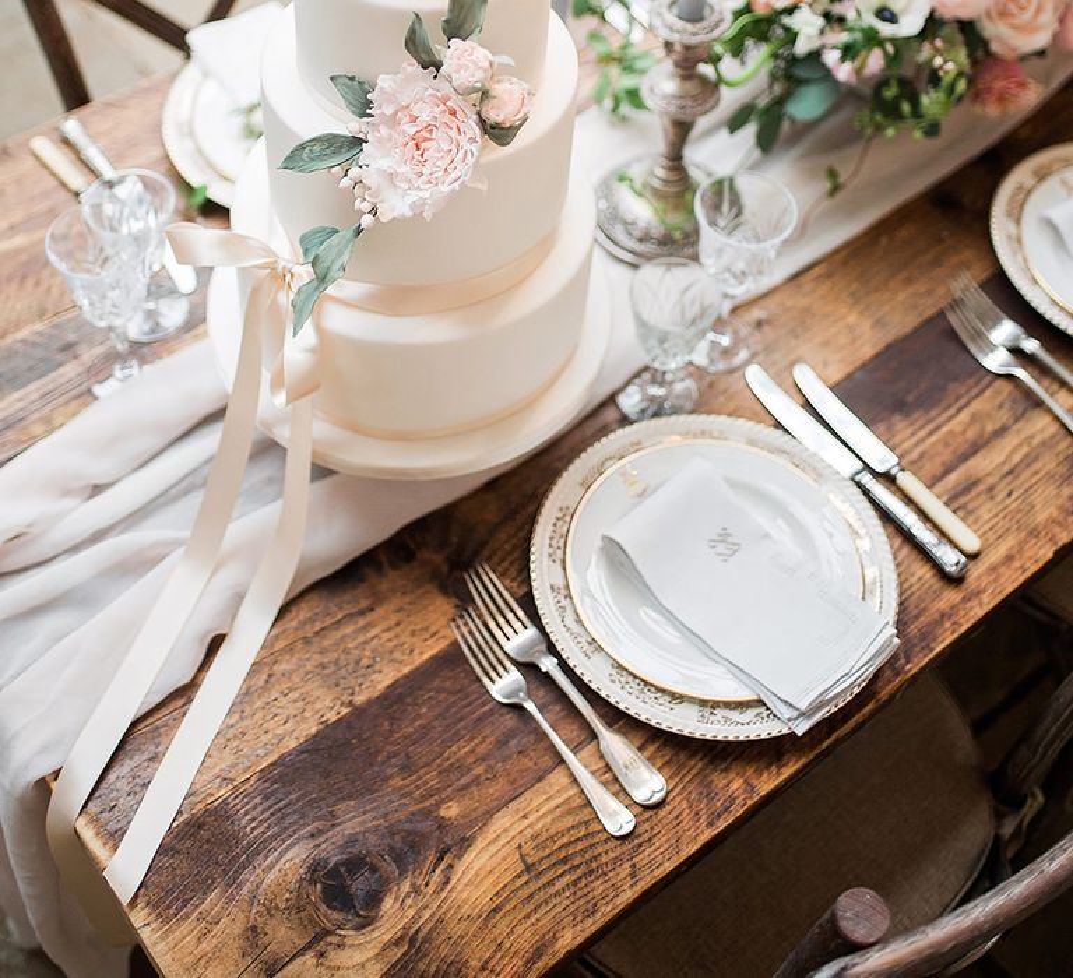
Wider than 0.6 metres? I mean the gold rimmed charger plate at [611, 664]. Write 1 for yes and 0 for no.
0
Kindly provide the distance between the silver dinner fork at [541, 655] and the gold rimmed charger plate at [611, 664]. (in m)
0.05 metres
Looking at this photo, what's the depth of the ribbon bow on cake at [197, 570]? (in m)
1.32 metres
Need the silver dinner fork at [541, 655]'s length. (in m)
0.21 metres
